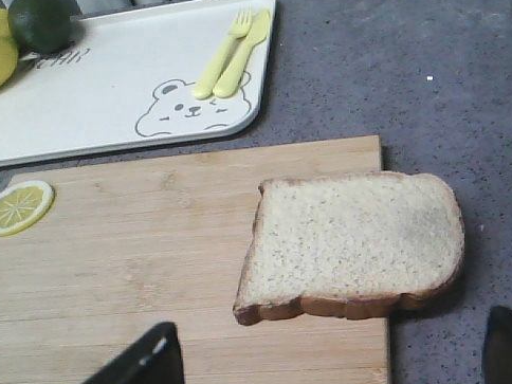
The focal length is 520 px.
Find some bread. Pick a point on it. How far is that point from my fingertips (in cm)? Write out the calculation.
Where the fingertips would meet: at (340, 354), depth: about 11.7 cm
Bread: at (351, 245), depth: about 32.4 cm
Forward = object depth - fingertip depth = 32.4 - 11.7 = 20.7 cm
Right of the fingertips: about 1.3 cm
Down from the fingertips: about -1.0 cm
Total distance = sqrt(forward^2 + right^2 + down^2) = sqrt(20.7^2 + 1.3^2 + (-1.0)^2) = 20.8 cm
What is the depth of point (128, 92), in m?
0.549
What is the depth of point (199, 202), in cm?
40.0
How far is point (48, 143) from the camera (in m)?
0.508
